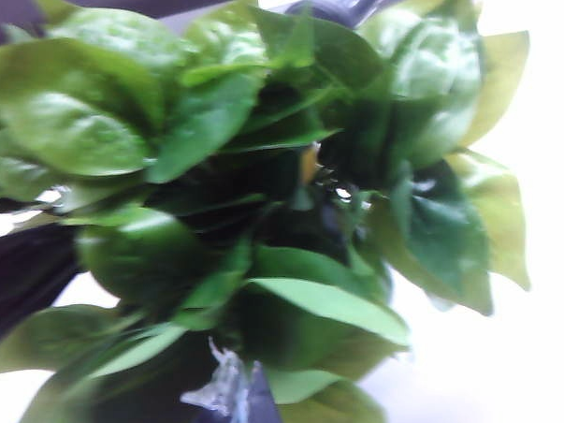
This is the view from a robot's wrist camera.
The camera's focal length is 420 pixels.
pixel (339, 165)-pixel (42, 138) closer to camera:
Pixel (42, 138)
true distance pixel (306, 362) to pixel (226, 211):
6.1 cm
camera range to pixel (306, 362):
14.0 cm
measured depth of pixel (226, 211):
16.1 cm
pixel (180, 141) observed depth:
15.2 cm
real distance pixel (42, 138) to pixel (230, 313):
9.4 cm
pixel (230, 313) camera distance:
15.0 cm
